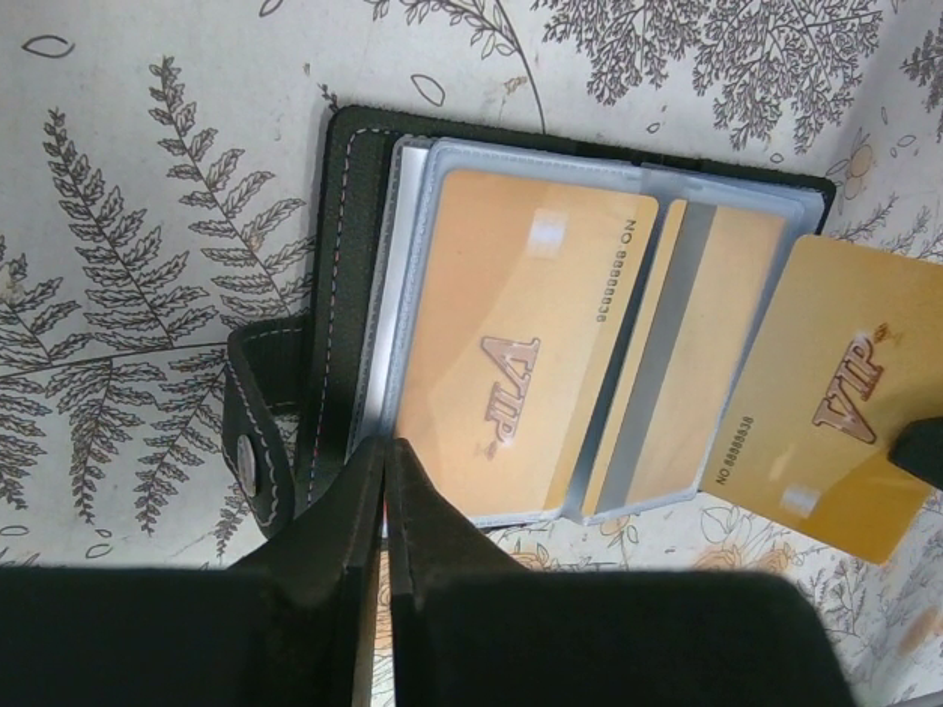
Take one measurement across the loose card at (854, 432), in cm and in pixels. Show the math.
Physical span: about 8.3 cm
Endpoints: (812, 535), (924, 262)
Apparent span = sqrt((924 - 812)^2 + (535 - 262)^2) = 295 px
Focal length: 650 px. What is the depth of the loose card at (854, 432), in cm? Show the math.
Distance = focal length * physical span / apparent span = 650 * 8.3 / 295 = 18.3 cm
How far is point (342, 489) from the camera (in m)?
0.11
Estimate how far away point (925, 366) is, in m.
0.17
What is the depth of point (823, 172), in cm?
19.2
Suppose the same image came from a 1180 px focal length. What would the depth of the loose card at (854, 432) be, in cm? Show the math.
Distance = focal length * physical span / apparent span = 1180 * 8.3 / 295 = 33.2 cm
